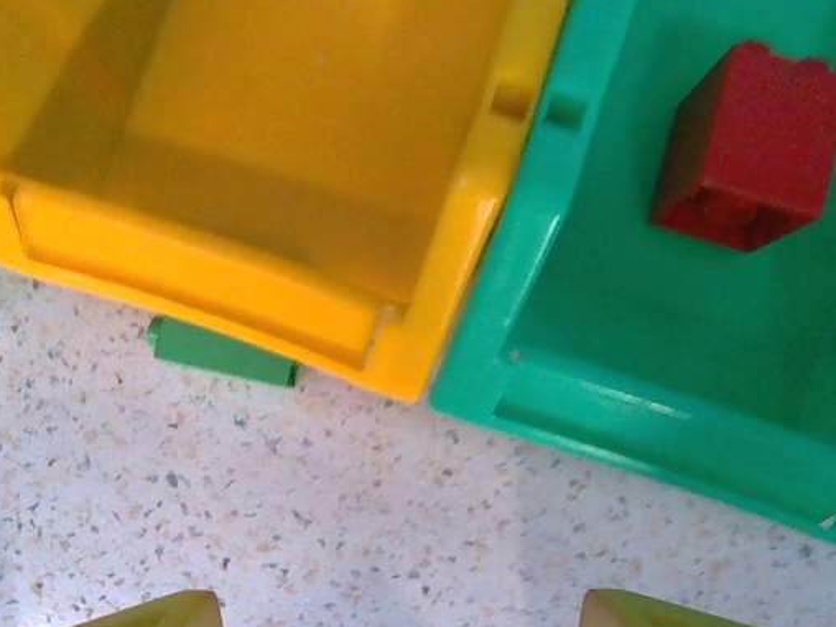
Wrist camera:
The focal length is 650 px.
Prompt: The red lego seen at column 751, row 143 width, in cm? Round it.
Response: Best guess: 4 centimeters.

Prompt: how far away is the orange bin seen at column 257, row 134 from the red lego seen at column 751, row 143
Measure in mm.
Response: I get 134 millimeters.

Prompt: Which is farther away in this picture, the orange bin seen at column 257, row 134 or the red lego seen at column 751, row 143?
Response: It's the orange bin.

